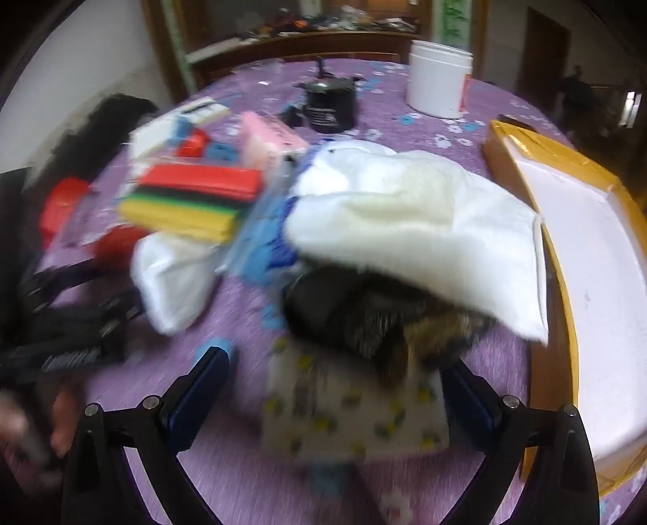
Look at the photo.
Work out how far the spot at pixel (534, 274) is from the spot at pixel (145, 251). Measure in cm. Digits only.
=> 18.8
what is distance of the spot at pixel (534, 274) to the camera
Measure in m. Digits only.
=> 0.084
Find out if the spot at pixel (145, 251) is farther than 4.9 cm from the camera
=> yep
